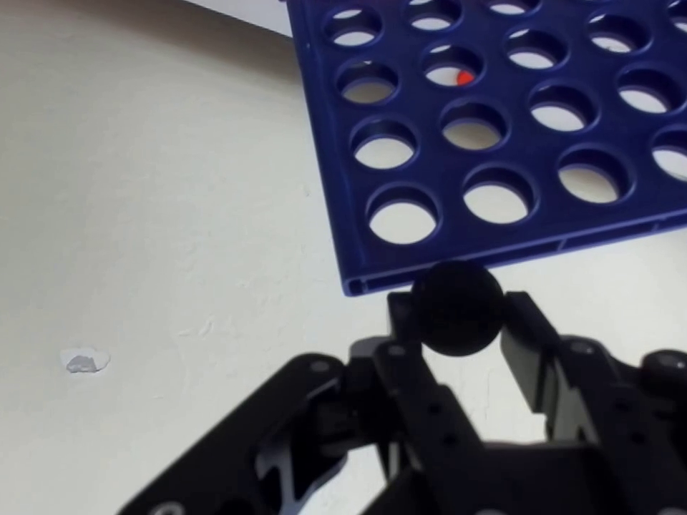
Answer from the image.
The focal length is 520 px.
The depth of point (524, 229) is 7.0 in.
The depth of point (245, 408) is 4.1 in.
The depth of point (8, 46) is 12.8 in.
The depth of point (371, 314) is 15.6 in.
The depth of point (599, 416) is 3.6 in.
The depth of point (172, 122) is 14.4 in.
